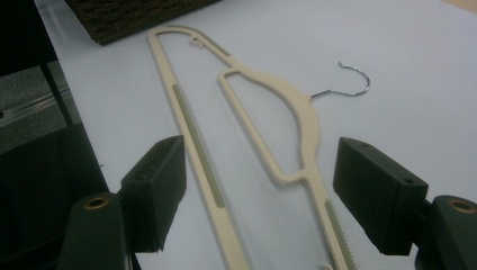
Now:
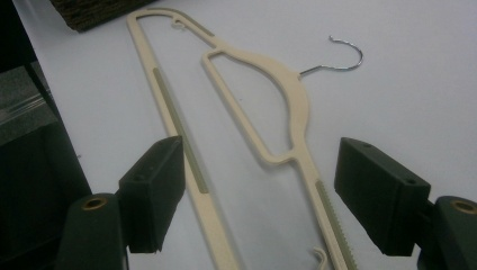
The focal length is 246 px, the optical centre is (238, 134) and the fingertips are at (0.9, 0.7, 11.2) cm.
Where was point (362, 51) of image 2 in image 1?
[370, 77]
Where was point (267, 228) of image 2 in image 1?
[278, 244]
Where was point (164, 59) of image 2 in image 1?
[182, 75]
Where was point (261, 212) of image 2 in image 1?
[273, 227]
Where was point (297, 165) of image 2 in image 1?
[307, 185]
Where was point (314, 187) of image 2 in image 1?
[323, 206]
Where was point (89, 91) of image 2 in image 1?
[111, 102]
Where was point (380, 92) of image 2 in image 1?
[386, 118]
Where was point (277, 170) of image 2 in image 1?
[288, 188]
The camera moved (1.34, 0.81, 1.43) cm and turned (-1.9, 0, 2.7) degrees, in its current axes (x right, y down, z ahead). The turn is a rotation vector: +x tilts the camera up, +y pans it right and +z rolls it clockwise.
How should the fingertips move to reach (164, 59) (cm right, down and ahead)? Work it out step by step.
In image 1: (182, 75)
Lens distortion: small
Without the rotation = (182, 75) rotated by (1.9, 0, -2.7) degrees = (179, 69)
Disparity in x = 179 - 164 = 15 px
Pixels from centre = 179 - 238 = -59 px
Depth = (focal length · move right - pixels from centre · move ahead) / disparity = (246 · 1.34 - (-59) · 1.43) / 15 = (329.64 - (-84.37)) / 15 = 414.01 / 15 = 27.6 cm
Right of the camera ≈ -8.3 cm
Down from the camera ≈ -8.6 cm
From the fingertips = (right, down, depth) - fingertips = (-8.3, -8.6, 27.6) - (0.9, 0.7, 11.2) = (-9.2, -9.3, 16.4) cm
Between the fingers? no
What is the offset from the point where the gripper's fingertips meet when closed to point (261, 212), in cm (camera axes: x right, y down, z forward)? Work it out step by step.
In image 1: (273, 227)
Lens distortion: small
Without the rotation = (273, 227) rotated by (1.9, 0, -2.7) degrees = (277, 216)
Disparity in x = 277 - 261 = 16 px
Pixels from centre = 277 - 238 = 39 px
Depth = (focal length · move right - pixels from centre · move ahead) / disparity = (246 · 1.34 - 39 · 1.43) / 16 = (329.64 - 55.77) / 16 = 273.87 / 16 = 17.1 cm
Right of the camera = (x - centre x) · depth / focal length = (261 - 238) · 17.1 / 246 = 1.6 cm
Down from the camera = (y - centre y) · depth / focal length = (212 - 134) · 17.1 / 246 = 5.4 cm
From the fingertips = (right, down, depth) - fingertips = (1.6, 5.4, 17.1) - (0.9, 0.7, 11.2) = (0.7, 4.7, 5.9) cm
Between the fingers? no
